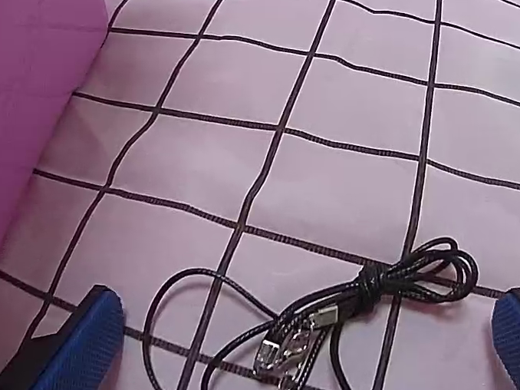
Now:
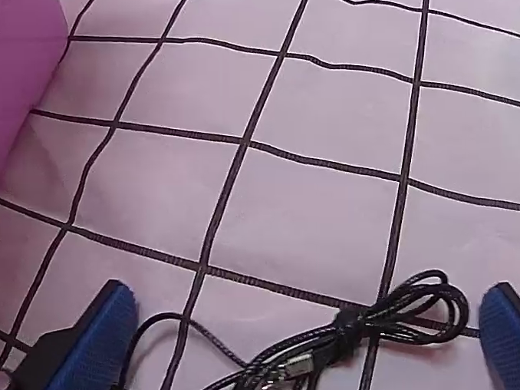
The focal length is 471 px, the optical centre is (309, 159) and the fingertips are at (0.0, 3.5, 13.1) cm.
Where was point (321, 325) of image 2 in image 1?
[347, 281]
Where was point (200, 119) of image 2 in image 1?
[238, 108]
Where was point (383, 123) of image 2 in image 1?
[402, 116]
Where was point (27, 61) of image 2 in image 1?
[70, 47]
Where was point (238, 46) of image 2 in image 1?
[270, 45]
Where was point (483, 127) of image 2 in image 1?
[490, 121]
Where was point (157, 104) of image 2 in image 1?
[197, 94]
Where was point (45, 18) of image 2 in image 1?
[88, 8]
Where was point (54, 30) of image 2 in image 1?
[96, 20]
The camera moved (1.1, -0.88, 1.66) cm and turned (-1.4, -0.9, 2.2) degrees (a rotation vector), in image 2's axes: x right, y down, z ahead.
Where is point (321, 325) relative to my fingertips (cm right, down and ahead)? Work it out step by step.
Same point in image 1: (347, 281)
Lens distortion: small
Without the rotation = (347, 281) rotated by (1.4, 0.9, -2.2) degrees = (359, 267)
Disparity in y = 267 - 325 = -58 px
Pixels from centre = 267 - 159 = 108 px
Depth = (focal length * move down - pixels from centre * move ahead) / disparity = (471 * (-0.88) - 108 * 1.66) / (-58) = (-414.48 - 179.28) / (-58) = -593.76 / (-58) = 10.2 cm
Right of the camera: about 0.3 cm
Down from the camera: about 3.8 cm
From the fingertips = (right, down, depth) - fingertips = (0.3, 3.8, 10.2) - (0.0, 3.5, 13.1) = (0.3, 0.3, -2.9) cm
Would the fingertips close on that exact spot? maybe
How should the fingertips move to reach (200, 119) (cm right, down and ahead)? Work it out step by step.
Same point in image 1: (238, 108)
Lens distortion: small
Without the rotation = (238, 108) rotated by (1.4, 0.9, -2.2) degrees = (243, 99)
Disparity in x = 243 - 200 = 43 px
Pixels from centre = 243 - 309 = -66 px
Depth = (focal length * move right - pixels from centre * move ahead) / disparity = (471 * 1.1 - (-66) * 1.66) / 43 = (518.1 - (-109.56)) / 43 = 627.66 / 43 = 14.6 cm
Right of the camera = (x - centre x) * depth / focal length = (200 - 309) * 14.6 / 471 = -3.4 cm
Down from the camera = (y - centre y) * depth / focal length = (119 - 159) * 14.6 / 471 = -1.2 cm
From the fingertips = (right, down, depth) - fingertips = (-3.4, -1.2, 14.6) - (0.0, 3.5, 13.1) = (-3.4, -4.7, 1.5) cm
Would the fingertips close on that exact spot? no
